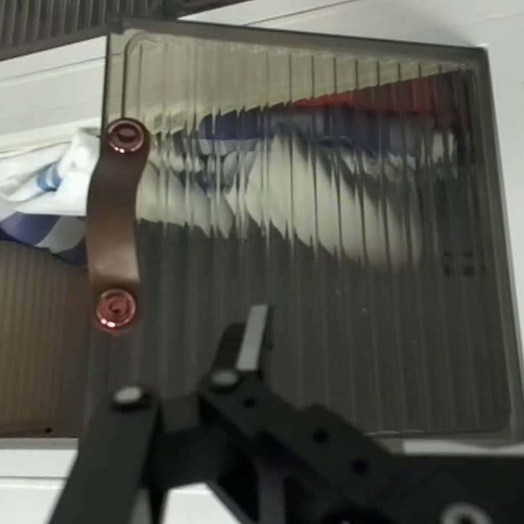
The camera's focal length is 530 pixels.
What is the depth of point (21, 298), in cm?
49.8
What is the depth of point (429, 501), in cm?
7.4
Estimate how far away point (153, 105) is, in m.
0.33
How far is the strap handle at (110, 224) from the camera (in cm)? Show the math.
Physical size: about 2.0 cm
Opposite edges: (86, 223), (135, 226)
Size in the image = sqrt((135 - 86)^2 + (226 - 223)^2) = 49 px
Distance from the camera = focal length * physical size / size in the image = 530 * 2.0 / 49 = 21.6 cm
